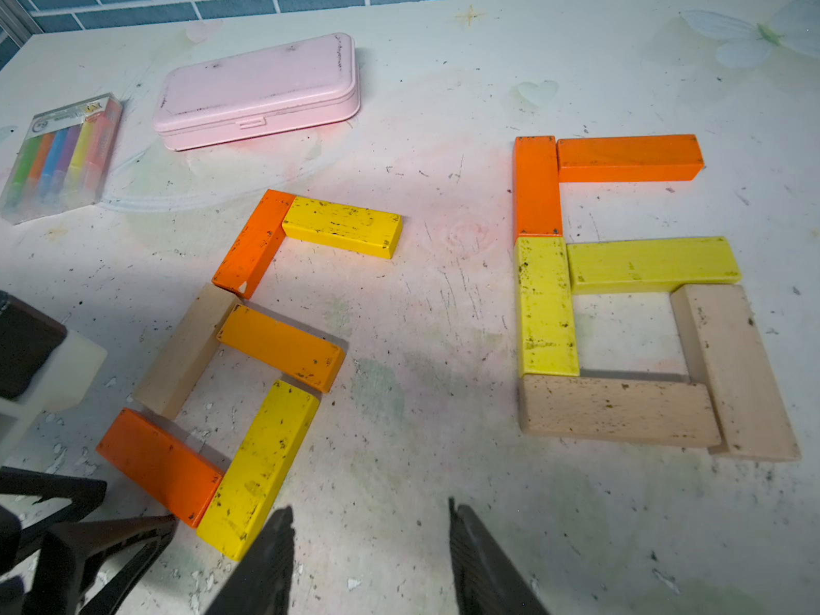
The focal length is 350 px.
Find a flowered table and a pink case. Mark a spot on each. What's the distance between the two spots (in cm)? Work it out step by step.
Flowered table: at (442, 344), depth ~ 22.9 cm
Pink case: at (258, 91), depth ~ 32.4 cm
Offset in the image plane ~ 26.1 cm
Depth offset = 32.4 - 22.9 = 9.5 cm
Distance = sqrt(offset in the image plane**2 + depth offset**2) = sqrt(26.1**2 + 9.5**2) = 27.8 cm
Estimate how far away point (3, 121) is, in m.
0.453
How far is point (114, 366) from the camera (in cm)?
26.8
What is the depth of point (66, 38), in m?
0.519
